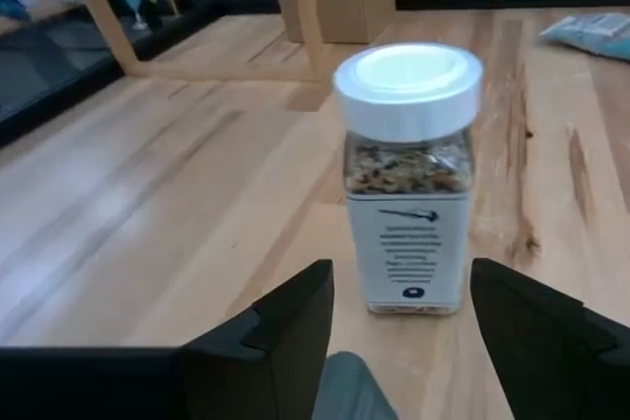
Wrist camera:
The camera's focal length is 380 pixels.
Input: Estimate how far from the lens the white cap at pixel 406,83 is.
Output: 11.1 centimetres.
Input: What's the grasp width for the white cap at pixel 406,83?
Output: 4.2 centimetres.
